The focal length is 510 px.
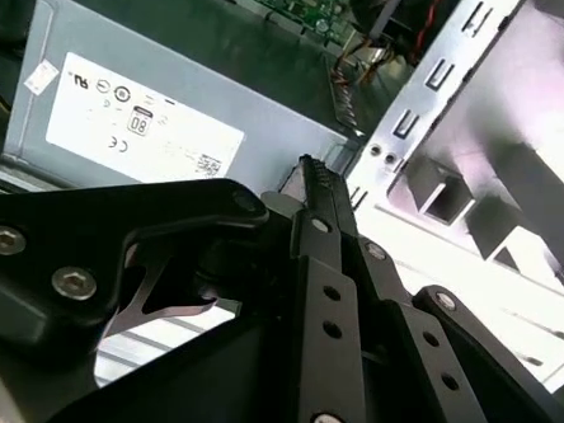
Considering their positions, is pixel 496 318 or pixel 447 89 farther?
pixel 496 318

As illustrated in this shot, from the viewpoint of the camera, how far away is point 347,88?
10.85 inches

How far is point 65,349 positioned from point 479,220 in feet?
1.251

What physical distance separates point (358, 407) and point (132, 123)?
174 mm

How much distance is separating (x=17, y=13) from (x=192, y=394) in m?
0.355

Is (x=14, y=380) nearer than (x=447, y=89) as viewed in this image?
Yes

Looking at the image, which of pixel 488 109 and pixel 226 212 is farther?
pixel 488 109

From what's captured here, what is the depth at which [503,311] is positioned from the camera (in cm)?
46.5

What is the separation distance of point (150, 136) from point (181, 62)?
0.035 m

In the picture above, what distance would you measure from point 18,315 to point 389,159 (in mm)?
160

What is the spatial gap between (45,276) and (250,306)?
0.164ft

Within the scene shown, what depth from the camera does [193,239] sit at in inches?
4.15

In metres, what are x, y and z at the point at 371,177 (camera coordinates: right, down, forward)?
(0.037, -0.014, 0.209)

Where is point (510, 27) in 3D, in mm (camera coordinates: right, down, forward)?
(151, -121, 333)

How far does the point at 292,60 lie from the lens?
10.99 inches

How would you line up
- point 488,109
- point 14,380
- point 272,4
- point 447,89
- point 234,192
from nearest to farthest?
1. point 14,380
2. point 234,192
3. point 447,89
4. point 272,4
5. point 488,109

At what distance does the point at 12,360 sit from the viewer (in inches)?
2.82

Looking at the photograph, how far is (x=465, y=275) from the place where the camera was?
0.444 metres

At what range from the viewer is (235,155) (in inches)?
8.68

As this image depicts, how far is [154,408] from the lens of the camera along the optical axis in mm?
65

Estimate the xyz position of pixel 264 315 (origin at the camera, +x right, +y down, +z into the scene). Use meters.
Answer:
(-0.003, 0.019, 0.094)

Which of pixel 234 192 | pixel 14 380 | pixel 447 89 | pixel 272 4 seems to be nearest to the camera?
pixel 14 380

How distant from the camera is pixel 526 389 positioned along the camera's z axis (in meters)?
0.099
